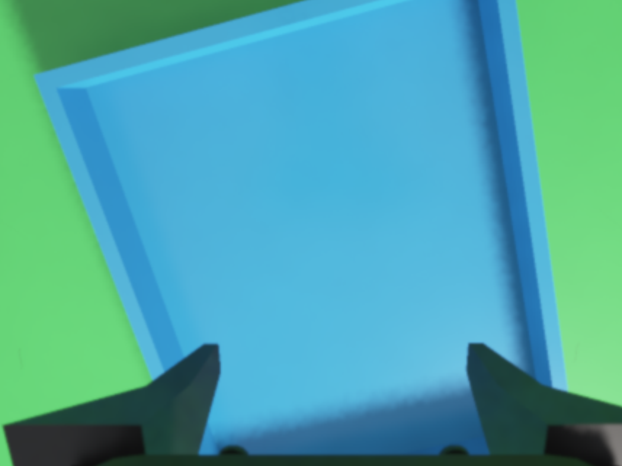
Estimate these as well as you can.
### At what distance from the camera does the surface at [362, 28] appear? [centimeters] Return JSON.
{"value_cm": 23.9}

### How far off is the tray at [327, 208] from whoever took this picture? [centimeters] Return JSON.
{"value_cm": 25.8}

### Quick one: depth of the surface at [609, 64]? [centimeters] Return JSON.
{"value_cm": 24.1}

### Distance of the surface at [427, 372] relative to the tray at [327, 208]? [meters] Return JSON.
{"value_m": 0.094}

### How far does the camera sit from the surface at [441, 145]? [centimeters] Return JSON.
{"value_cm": 24.9}

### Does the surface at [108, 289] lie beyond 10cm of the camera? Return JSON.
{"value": true}

